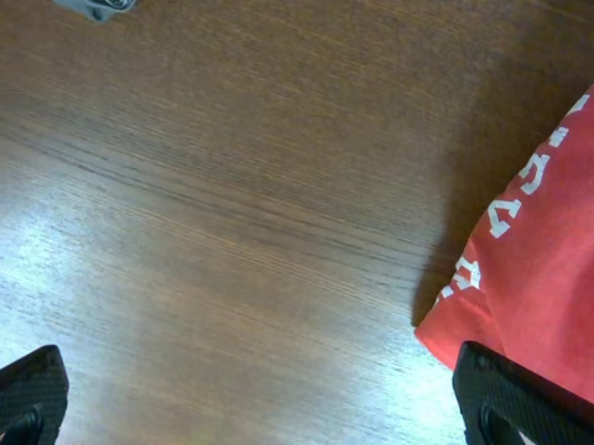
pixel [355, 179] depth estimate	9 inches
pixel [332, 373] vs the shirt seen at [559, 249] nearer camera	the shirt seen at [559, 249]
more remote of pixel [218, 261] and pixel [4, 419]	pixel [218, 261]
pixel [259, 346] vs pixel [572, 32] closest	pixel [572, 32]
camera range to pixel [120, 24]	8 inches
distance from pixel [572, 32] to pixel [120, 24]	9 inches
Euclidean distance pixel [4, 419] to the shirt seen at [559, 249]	8 inches
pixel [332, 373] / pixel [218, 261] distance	5 inches
